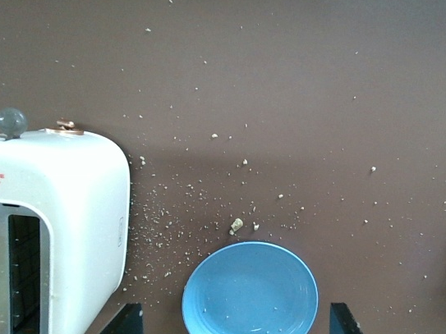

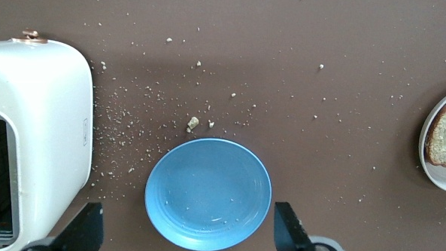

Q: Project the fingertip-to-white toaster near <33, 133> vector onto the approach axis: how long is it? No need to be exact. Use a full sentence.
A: The gripper's remaining advance to be level with the white toaster near <33, 133> is 11 centimeters.
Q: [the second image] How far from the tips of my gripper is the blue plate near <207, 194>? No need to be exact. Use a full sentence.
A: From the fingertips, the distance to the blue plate near <207, 194> comes to 32 centimeters.
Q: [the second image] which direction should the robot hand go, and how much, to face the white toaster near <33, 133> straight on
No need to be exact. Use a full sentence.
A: In the wrist camera view, aligning the jaws with the white toaster near <33, 133> takes a move of 15 centimeters to the left and 2 centimeters up.
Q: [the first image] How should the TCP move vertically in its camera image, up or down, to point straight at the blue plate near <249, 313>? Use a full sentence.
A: Going by the hand-eye camera, the hand must shift toward the blue plate near <249, 313> down.
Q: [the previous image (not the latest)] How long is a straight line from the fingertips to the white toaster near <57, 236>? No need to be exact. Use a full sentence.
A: The straight-line distance between the gripper tips and the white toaster near <57, 236> is 19 centimeters.
